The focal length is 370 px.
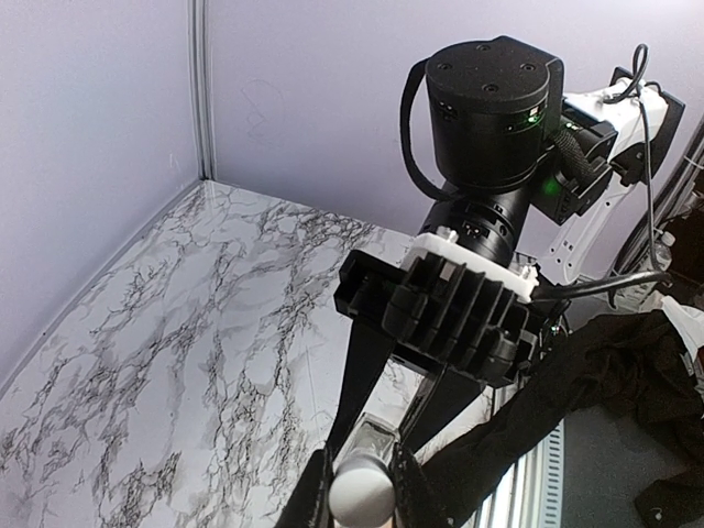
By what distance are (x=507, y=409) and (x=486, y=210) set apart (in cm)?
37.3

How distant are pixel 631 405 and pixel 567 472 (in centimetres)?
19.6

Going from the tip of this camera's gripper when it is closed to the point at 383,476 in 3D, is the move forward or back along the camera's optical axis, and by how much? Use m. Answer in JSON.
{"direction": "back", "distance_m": 0.018}

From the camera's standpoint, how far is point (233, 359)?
0.510 metres

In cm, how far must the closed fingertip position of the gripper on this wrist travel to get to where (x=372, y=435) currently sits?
6.4

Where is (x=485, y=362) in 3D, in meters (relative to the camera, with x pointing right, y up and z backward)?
(0.030, -0.021, -0.082)

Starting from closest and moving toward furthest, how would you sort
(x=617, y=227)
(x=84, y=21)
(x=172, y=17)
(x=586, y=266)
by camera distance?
1. (x=84, y=21)
2. (x=172, y=17)
3. (x=617, y=227)
4. (x=586, y=266)

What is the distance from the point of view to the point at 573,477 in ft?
1.405

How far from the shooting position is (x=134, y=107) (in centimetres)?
56.3

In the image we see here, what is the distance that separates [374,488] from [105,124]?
0.695m

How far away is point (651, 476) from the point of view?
420 mm

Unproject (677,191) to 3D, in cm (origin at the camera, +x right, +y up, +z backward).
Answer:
(62.8, 15.7, -53.7)

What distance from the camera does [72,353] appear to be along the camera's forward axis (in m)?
0.458

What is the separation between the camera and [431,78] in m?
0.144

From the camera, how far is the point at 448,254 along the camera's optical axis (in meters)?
0.103

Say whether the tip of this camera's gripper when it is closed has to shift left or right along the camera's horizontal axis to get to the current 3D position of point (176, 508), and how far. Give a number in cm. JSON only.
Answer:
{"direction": "left", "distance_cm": 22.0}

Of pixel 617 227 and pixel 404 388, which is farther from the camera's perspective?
pixel 617 227

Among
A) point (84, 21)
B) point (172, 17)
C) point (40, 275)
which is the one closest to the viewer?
point (84, 21)

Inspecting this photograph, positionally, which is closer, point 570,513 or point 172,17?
point 570,513

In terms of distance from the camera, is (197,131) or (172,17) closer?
(172,17)

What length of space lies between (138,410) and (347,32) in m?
0.702

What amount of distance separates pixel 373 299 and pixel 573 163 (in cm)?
14.3

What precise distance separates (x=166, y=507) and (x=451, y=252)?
0.457m

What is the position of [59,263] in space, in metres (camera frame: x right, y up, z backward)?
(-0.515, 0.014, -0.497)

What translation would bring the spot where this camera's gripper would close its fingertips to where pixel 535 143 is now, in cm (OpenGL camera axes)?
(8.1, 11.3, -6.1)

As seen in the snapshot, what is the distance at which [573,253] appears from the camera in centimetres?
46.0

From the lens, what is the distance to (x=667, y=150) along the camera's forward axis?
0.323m
